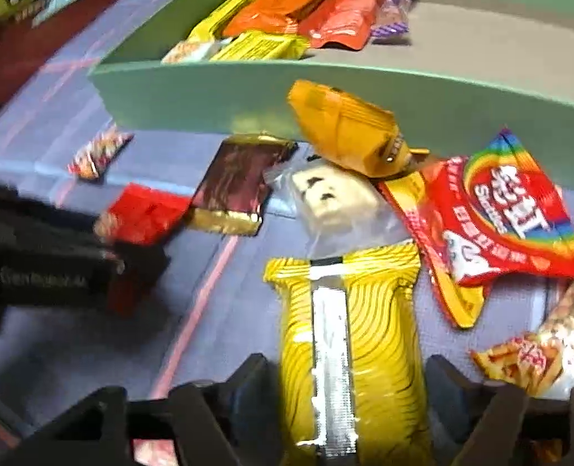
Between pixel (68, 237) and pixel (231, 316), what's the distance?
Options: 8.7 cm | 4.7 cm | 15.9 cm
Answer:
8.7 cm
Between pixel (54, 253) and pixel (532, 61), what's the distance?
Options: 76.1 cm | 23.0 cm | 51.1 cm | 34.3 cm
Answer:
34.3 cm
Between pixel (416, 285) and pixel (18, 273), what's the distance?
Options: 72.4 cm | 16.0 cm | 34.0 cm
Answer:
16.0 cm
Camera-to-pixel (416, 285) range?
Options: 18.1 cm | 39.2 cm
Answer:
18.1 cm
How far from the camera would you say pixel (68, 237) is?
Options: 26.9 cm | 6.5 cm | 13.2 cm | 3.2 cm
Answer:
13.2 cm
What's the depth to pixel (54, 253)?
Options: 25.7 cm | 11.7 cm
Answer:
11.7 cm
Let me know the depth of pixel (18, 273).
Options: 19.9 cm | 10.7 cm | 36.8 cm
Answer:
10.7 cm
